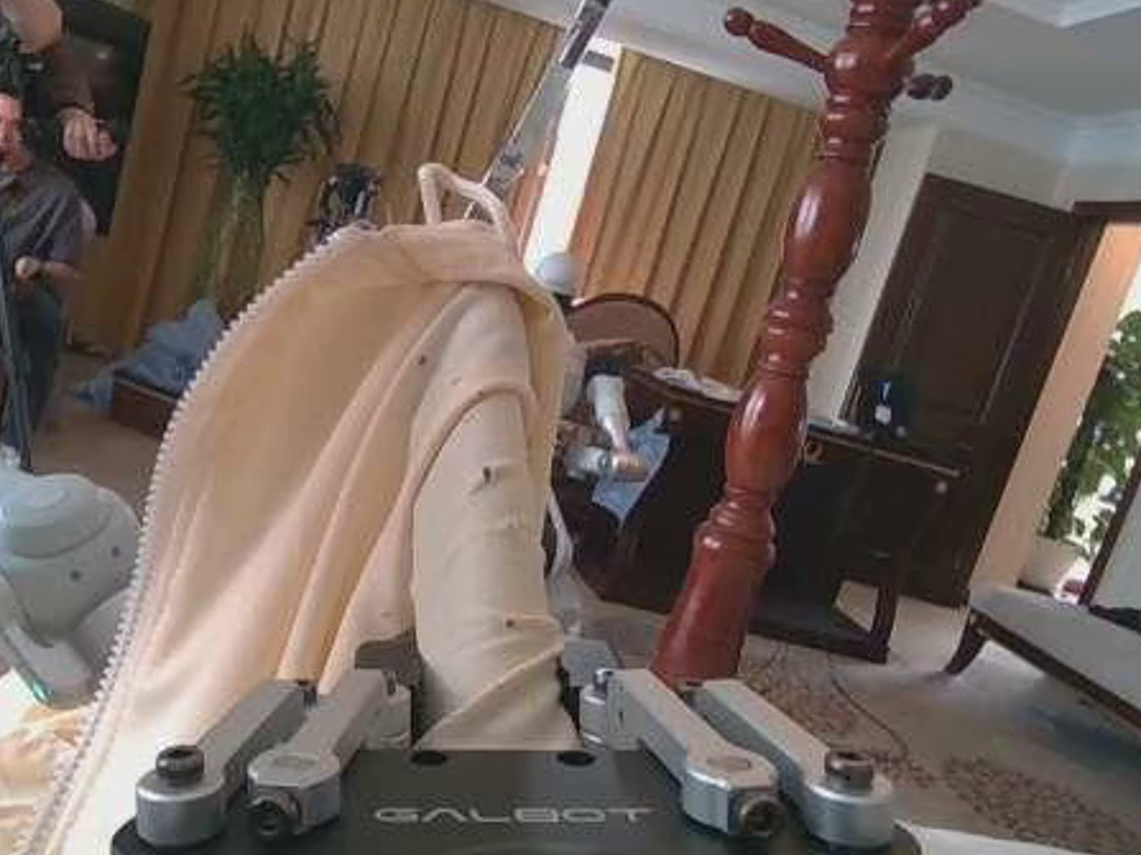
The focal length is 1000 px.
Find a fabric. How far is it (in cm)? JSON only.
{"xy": [700, 156], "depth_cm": 521.7}
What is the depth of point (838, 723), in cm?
304.7
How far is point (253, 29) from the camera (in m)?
4.723
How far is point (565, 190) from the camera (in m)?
5.160
